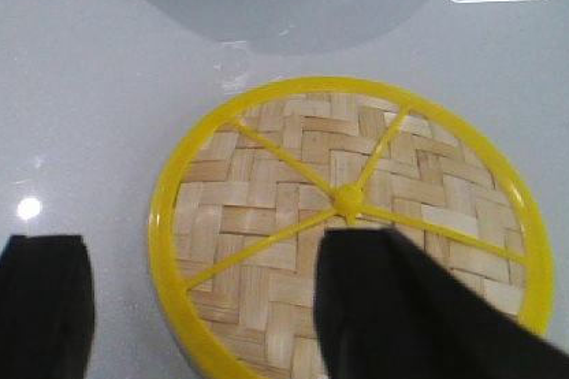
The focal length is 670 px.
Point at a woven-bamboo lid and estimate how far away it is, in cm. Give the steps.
Pixel: (302, 156)
Edges: (172, 327), (501, 156)
Size in the image = √((501 - 172)² + (327 - 156)²) = 371 px
Real size ≈ 21.8 cm
Depth = focal length · real size / size in the image = 670 · 21.8 / 371 = 39.4 cm
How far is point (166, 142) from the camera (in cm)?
44.3
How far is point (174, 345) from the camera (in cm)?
36.3
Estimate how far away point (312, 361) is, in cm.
32.8
